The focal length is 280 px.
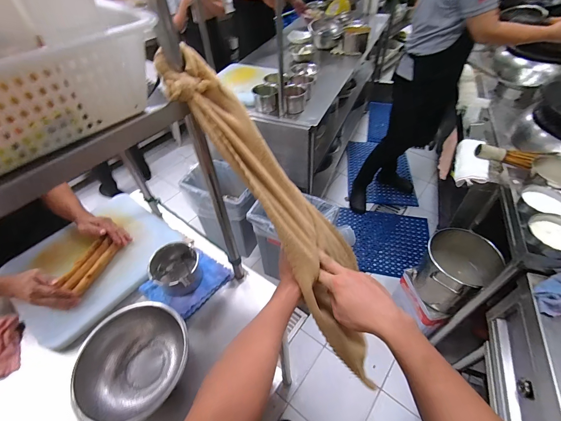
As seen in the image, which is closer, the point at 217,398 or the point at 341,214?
the point at 217,398

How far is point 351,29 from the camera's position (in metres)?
1.675

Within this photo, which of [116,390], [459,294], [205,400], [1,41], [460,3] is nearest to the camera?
[1,41]

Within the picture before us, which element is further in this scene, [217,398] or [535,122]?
[535,122]

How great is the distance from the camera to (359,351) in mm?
578

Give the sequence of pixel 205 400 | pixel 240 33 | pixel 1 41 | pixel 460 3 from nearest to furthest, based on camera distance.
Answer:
pixel 1 41 → pixel 205 400 → pixel 460 3 → pixel 240 33

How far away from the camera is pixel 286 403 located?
50.39 inches

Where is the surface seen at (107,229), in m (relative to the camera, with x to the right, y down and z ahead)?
(-0.478, 0.052, 0.781)

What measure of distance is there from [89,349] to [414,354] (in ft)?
1.954

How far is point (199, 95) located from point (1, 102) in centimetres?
19.8

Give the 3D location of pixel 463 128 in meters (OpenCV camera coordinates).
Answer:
(0.800, -0.361, 1.240)

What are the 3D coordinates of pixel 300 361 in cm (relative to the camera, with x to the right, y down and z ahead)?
(9.7, 73.4, 137.5)

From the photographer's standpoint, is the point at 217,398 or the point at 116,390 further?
the point at 116,390

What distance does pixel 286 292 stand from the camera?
1.494 ft

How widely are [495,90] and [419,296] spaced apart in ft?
3.882

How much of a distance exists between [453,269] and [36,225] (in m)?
1.674

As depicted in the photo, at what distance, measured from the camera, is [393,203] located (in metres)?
2.130

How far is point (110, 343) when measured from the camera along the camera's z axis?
0.590 meters

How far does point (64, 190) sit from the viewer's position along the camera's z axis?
0.821 metres

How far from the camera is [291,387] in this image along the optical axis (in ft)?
4.368

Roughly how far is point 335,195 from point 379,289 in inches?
72.66

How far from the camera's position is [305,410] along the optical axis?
50.51 inches

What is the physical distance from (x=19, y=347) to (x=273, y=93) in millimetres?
1225
